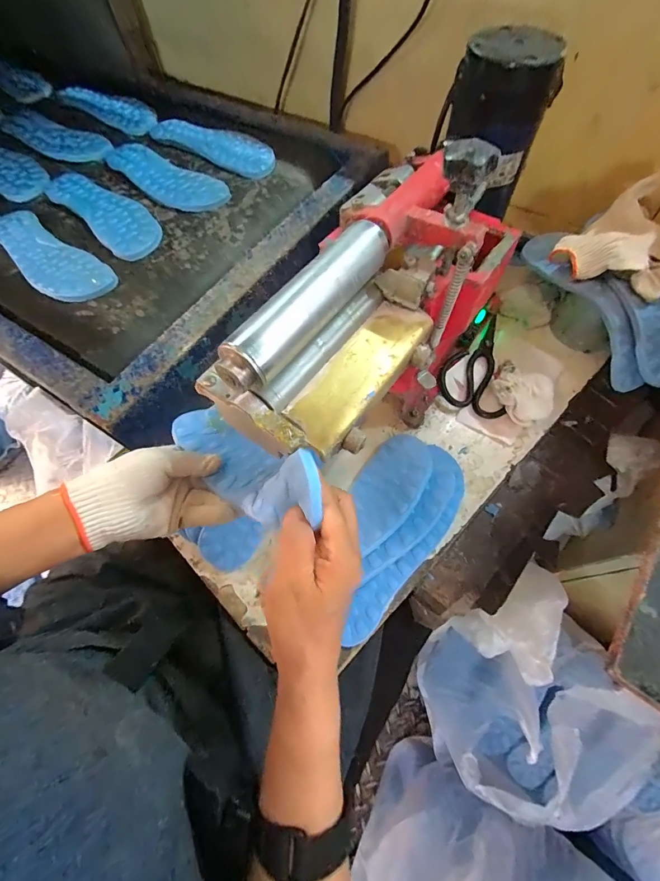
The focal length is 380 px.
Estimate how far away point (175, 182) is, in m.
0.581
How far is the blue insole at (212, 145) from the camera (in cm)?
63.3
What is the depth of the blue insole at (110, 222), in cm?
55.8
